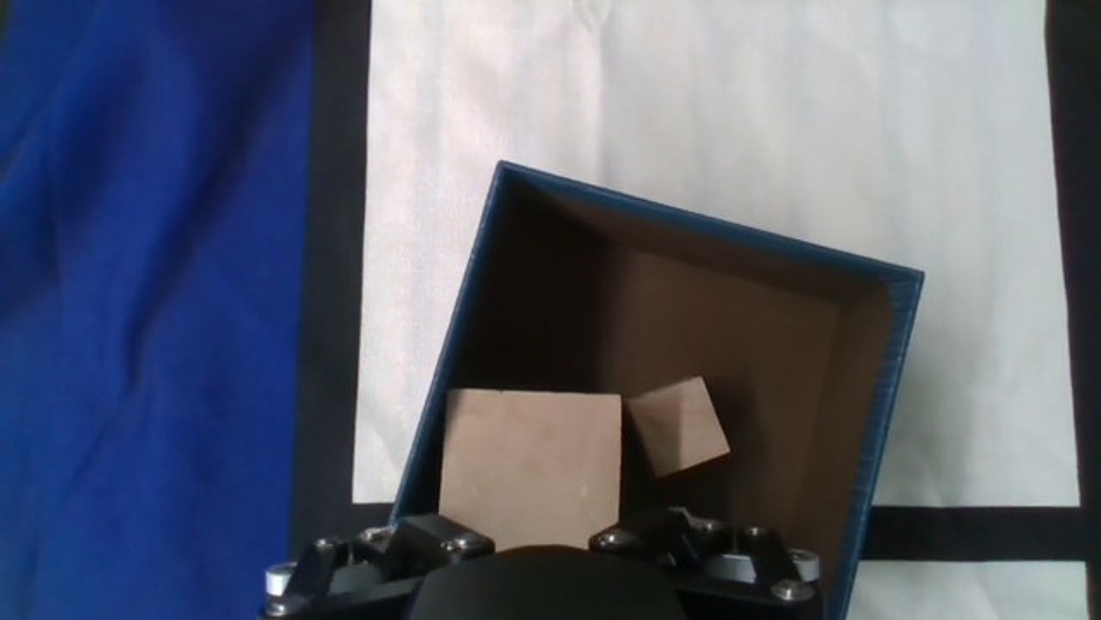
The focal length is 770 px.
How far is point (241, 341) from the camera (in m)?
0.33
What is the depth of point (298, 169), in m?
0.34
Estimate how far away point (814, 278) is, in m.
0.29
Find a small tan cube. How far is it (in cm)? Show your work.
Pixel: (675, 415)
Edge pixels: (663, 388), (693, 465)
Size in pixels = √((693 − 663)² + (465 − 388)²) = 83 px
Actual size ≈ 3.0 cm
Distance from the camera = focal length × actual size ÷ size in pixels = 770 × 3.0 ÷ 83 = 27.8 cm
